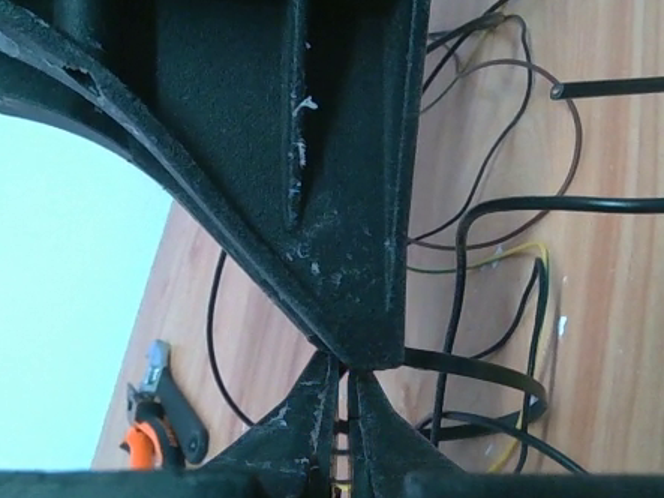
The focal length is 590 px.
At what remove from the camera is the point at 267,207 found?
0.379ft

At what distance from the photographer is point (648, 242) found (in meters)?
0.168

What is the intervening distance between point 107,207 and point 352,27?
0.633 metres

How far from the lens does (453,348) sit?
0.218 meters

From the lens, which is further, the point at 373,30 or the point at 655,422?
the point at 655,422

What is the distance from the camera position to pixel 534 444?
0.562 feet

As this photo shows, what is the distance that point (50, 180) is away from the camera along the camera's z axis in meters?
0.663

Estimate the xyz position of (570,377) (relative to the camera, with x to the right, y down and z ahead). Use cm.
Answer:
(7.2, 3.9, 17.2)

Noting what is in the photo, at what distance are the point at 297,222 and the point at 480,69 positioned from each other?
189 millimetres

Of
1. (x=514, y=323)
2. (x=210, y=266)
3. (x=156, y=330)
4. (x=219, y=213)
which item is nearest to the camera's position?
(x=219, y=213)

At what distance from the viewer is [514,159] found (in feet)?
0.754

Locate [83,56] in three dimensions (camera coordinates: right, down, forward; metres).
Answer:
(-0.042, -0.032, 0.102)

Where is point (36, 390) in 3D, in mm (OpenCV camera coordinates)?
(-313, 150, 611)

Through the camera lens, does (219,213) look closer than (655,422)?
Yes

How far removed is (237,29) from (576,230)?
0.131m

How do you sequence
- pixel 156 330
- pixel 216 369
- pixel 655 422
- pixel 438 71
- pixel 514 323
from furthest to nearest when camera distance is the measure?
pixel 156 330, pixel 216 369, pixel 438 71, pixel 514 323, pixel 655 422

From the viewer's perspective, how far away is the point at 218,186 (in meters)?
0.112

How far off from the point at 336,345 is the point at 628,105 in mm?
138

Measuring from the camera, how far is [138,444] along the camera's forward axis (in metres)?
0.444

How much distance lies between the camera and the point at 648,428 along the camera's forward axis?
147 mm

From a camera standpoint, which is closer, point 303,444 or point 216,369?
point 303,444

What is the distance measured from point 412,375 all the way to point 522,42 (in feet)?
0.487
